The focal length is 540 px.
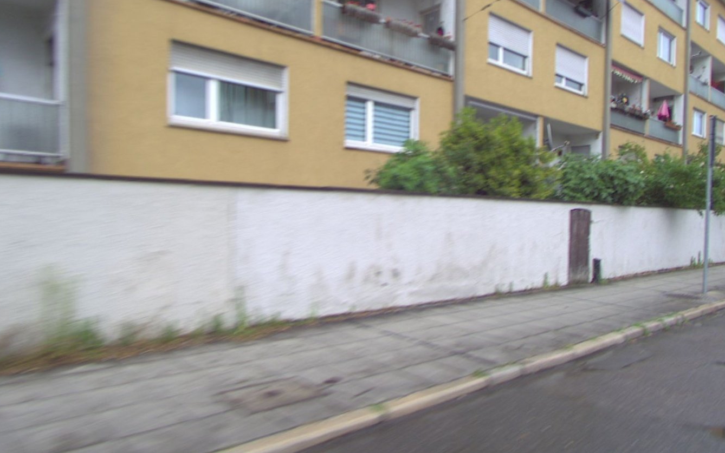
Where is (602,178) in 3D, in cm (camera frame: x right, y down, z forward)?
(598, -114, 1340)

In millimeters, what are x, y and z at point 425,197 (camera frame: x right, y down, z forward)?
(1014, -441, 8651)

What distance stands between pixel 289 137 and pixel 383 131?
2.89 meters

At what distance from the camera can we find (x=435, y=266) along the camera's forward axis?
8869 millimetres

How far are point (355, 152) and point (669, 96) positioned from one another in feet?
72.9

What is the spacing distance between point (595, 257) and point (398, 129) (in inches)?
220

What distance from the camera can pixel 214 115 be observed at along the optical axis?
977 cm

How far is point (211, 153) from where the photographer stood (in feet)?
31.4

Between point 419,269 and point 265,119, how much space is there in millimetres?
4634

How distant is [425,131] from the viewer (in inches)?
529

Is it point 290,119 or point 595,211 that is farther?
point 595,211

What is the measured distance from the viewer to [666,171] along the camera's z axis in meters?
15.6

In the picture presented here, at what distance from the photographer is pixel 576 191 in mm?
13523

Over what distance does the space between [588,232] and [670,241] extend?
212 inches

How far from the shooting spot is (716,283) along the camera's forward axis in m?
13.0

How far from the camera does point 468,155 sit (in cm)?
992

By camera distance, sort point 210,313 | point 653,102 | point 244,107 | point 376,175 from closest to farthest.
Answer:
point 210,313
point 376,175
point 244,107
point 653,102

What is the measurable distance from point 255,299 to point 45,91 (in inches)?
216

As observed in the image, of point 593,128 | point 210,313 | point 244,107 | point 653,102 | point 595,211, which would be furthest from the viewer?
point 653,102

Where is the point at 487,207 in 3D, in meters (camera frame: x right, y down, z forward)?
(2.28, -0.33, 9.82)

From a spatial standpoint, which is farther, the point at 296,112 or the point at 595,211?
the point at 595,211

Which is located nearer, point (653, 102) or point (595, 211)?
point (595, 211)

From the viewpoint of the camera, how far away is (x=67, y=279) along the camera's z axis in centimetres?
517
